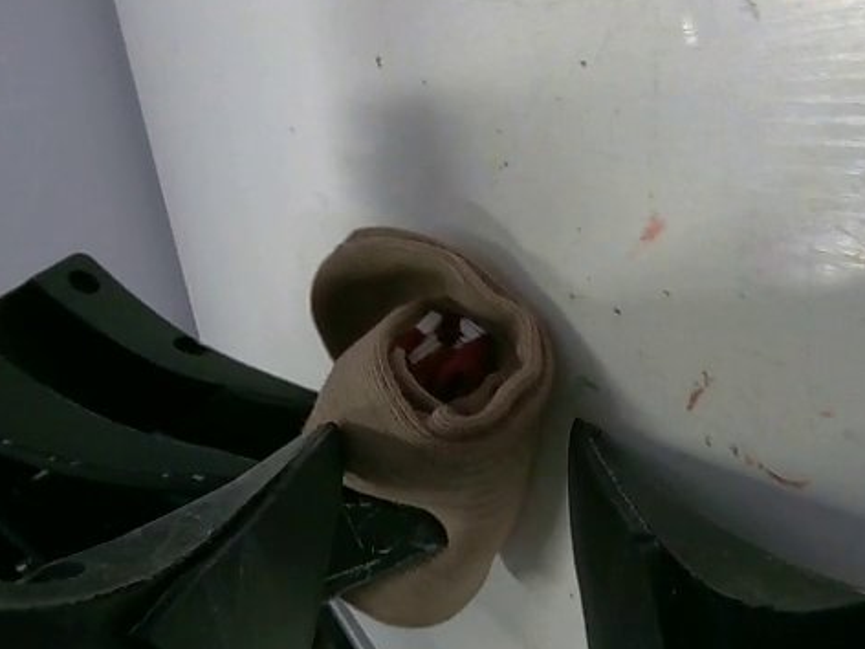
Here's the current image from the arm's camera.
Need depth of the light brown sock from the camera. Use cm. Roughly is fine. Answer: ~14 centimeters
